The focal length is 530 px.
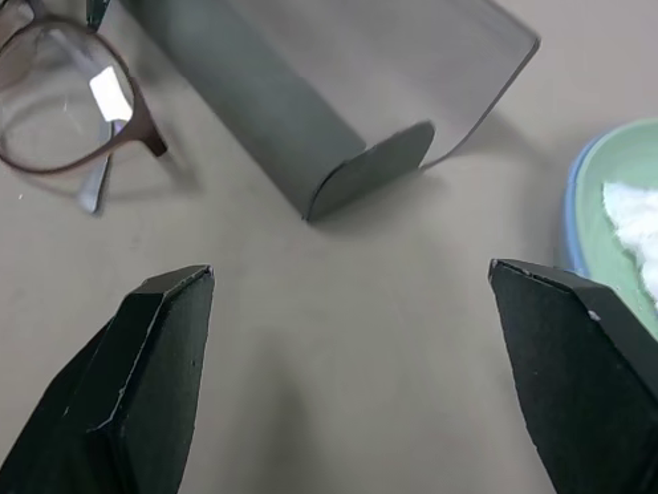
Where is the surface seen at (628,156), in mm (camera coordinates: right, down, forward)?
(107, -33, 192)

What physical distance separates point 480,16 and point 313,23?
7.1 cm

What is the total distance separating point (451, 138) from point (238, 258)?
9.9 cm

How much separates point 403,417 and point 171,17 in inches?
5.97

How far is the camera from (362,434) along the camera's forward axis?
0.434 ft

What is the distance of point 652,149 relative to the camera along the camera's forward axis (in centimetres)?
19.9

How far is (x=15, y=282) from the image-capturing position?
12.6 centimetres

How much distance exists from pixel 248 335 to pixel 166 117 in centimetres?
8.3

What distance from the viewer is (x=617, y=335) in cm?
7.1

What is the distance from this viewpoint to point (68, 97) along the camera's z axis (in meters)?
0.163

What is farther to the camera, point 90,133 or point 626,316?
point 90,133

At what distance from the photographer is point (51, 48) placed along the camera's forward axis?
0.171 metres

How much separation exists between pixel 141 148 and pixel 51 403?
11.5 centimetres

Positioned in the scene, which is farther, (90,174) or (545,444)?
(90,174)

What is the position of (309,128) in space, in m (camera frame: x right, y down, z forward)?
(-0.006, -0.036, 0.156)

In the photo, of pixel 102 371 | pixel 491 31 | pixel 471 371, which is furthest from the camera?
pixel 491 31

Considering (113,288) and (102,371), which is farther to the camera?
(113,288)

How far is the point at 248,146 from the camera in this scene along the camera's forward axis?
0.170 m

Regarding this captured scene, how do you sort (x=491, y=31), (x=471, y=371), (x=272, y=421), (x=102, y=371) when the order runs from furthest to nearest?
(x=491, y=31), (x=471, y=371), (x=272, y=421), (x=102, y=371)

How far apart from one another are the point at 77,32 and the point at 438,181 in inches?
5.47

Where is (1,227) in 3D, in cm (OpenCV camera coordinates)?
(-8.7, -0.5, 13.2)

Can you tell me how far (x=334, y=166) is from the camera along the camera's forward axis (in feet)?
0.493

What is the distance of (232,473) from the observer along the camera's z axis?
0.117 m
